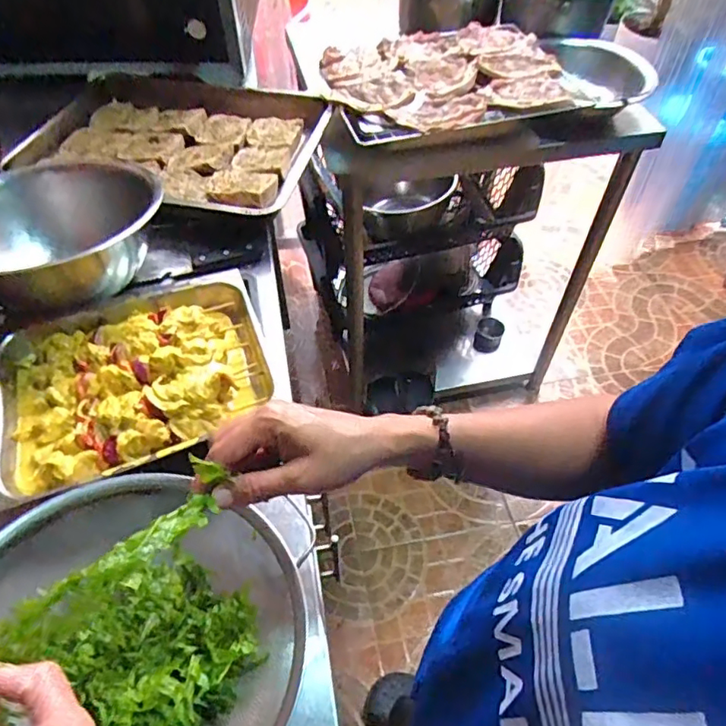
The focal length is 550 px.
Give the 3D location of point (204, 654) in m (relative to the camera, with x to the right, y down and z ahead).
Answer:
(-0.122, 0.224, 0.421)

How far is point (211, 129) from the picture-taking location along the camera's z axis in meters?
0.90

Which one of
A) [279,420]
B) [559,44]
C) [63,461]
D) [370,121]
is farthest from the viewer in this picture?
[559,44]

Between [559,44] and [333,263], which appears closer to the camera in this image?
[559,44]

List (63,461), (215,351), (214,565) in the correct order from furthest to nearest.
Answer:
(215,351)
(63,461)
(214,565)

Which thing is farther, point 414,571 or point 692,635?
point 414,571

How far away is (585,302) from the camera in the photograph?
5.918ft

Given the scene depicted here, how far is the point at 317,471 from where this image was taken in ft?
1.11

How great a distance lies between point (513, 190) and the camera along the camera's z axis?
1413 mm

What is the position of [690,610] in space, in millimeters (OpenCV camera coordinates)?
(117, 88, 195)

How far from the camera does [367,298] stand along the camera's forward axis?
1646 mm

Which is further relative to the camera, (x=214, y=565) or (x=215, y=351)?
(x=215, y=351)

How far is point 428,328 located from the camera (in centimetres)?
157.7

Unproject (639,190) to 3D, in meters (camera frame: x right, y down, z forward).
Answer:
(0.914, -0.570, 1.833)

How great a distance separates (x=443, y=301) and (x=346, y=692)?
100.0cm

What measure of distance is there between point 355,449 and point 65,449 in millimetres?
337

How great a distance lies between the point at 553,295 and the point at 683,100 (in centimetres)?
65.3

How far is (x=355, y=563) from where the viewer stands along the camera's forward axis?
1317 mm

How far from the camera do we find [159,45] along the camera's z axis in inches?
39.71

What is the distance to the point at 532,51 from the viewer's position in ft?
3.18

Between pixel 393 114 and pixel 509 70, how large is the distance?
23.8 centimetres

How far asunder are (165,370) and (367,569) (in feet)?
2.94
